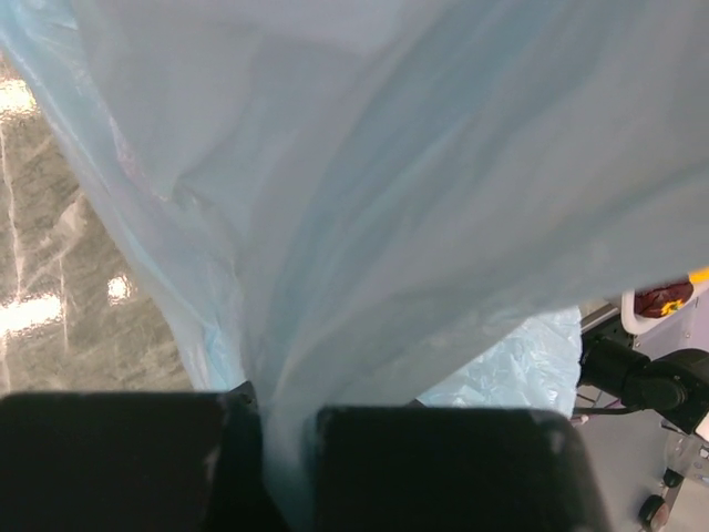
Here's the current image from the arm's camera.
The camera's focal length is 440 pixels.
**Question:** In this picture, how far from the camera is point (589,316), in millimeters? A rough figure will do. Leave out the unit.
**Answer:** 549

**Question:** Compute the depth of point (656,502) in camera coordinates. In millimeters, please. A rough figure will do. Leave out the unit.
**Answer:** 825

**Question:** What's farther from the viewpoint: point (229,483) or point (44,221)?
**Answer:** point (44,221)

**Question:** Point (70,157) or point (126,298), farther from camera?
**Answer:** point (126,298)

**Question:** For this image, is point (598,355) less than 230 millimeters away from the camera?
**Answer:** No.

**Question:** What's the 3D distance point (229,483) to point (44,221), in millimeters? A rough figure will do. Leave out the unit.
**Answer:** 262

